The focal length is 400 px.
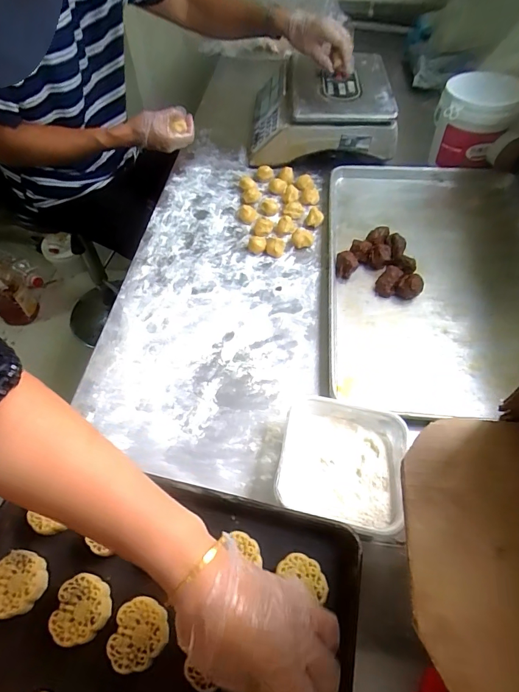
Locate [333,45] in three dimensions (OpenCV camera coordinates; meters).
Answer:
(0.166, -0.675, 0.904)

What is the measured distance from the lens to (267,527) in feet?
1.518

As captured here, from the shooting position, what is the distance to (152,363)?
0.654 m

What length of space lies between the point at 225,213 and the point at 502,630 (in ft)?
2.640

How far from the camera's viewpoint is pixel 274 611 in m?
0.316

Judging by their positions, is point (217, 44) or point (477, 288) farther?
point (217, 44)

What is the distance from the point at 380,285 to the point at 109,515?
0.576m

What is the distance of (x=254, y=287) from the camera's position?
0.742 meters

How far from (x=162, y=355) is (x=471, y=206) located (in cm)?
70.5

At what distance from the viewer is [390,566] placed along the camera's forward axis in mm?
482

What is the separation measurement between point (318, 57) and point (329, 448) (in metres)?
0.878

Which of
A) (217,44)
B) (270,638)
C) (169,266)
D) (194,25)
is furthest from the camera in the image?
(217,44)

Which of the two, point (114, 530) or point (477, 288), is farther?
point (477, 288)

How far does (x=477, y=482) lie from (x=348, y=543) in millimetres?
241

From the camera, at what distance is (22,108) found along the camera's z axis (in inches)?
33.70

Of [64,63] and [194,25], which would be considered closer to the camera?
[64,63]

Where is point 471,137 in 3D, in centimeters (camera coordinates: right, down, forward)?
(43.5, -42.7, 82.5)

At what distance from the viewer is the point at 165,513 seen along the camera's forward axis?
32.7 centimetres

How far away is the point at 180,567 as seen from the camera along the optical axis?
31.2 centimetres

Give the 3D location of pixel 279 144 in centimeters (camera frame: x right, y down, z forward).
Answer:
(4.4, -45.0, 90.0)

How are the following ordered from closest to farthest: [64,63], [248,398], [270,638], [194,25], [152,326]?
1. [270,638]
2. [248,398]
3. [152,326]
4. [64,63]
5. [194,25]

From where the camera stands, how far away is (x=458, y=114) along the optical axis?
2.539ft

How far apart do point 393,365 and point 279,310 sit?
0.214 metres
